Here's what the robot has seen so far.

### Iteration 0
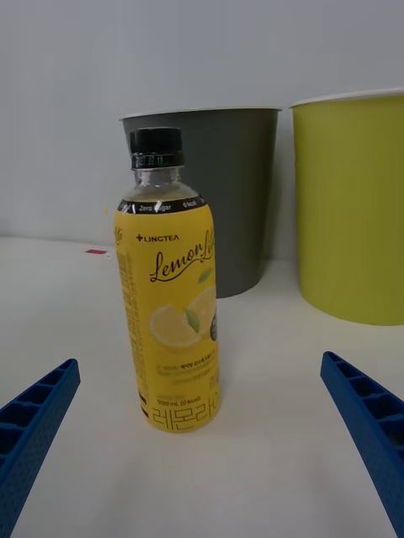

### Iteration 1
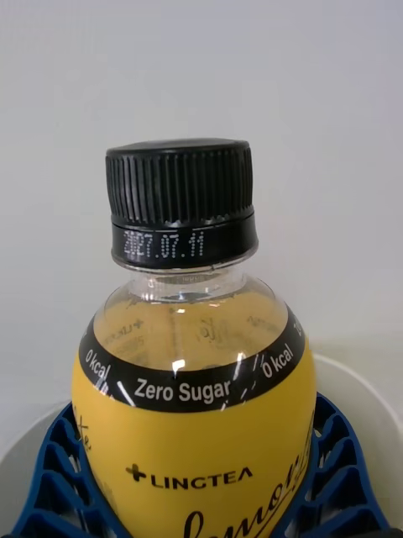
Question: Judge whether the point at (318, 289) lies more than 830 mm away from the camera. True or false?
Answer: False

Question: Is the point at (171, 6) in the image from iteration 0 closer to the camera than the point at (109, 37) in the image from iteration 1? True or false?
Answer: False

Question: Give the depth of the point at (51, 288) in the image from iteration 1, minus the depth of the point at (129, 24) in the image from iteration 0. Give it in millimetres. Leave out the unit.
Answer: -143

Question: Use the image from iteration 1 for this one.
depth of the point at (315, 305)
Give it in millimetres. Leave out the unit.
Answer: 353

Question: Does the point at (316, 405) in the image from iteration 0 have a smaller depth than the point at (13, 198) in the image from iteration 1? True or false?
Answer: True

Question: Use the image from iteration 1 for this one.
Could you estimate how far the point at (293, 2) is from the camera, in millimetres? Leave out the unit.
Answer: 287

